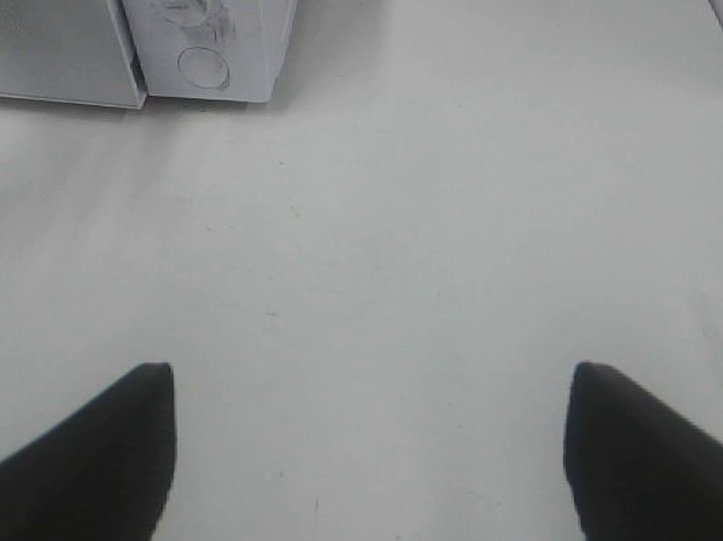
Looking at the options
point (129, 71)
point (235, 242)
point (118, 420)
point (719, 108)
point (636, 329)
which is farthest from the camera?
point (719, 108)

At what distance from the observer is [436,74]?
0.568m

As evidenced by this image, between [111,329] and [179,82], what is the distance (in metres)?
0.197

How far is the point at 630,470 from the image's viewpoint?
98mm

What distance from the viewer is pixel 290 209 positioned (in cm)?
47.4

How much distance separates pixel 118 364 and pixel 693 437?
36.0cm

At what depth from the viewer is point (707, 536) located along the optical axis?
0.259 feet

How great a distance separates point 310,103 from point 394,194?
0.118 meters

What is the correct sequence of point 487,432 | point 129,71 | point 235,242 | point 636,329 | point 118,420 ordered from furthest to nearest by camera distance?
point 129,71 > point 235,242 > point 636,329 > point 487,432 > point 118,420

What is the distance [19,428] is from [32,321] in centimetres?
6.8

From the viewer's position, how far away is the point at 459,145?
20.30 inches

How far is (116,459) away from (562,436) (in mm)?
323

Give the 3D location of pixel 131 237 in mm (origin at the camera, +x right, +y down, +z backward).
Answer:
(-152, -22, -457)

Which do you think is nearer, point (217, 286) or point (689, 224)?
point (217, 286)

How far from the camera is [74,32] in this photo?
476 mm

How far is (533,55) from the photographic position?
587 mm

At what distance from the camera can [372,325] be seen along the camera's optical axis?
1.370 feet

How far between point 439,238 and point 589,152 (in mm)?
150

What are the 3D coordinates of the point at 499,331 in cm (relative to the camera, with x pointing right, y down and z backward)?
(8.4, 3.7, -41.7)

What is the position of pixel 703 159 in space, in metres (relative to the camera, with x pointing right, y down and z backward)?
(0.259, -0.085, -0.513)

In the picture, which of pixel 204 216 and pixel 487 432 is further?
pixel 204 216

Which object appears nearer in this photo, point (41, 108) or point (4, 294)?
point (4, 294)

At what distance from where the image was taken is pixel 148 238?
45.7 cm
